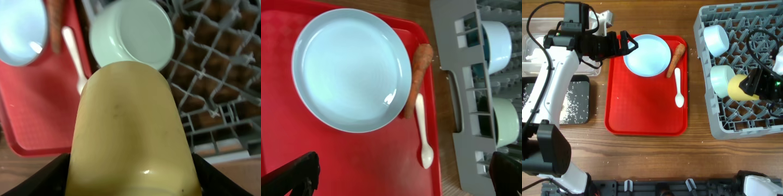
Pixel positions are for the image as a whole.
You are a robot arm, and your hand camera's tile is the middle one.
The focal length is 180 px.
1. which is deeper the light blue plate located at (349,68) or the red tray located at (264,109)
The light blue plate.
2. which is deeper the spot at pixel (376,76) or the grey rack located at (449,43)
The grey rack located at (449,43).
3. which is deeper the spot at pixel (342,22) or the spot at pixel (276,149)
The spot at pixel (342,22).
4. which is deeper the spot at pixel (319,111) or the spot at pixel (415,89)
The spot at pixel (415,89).
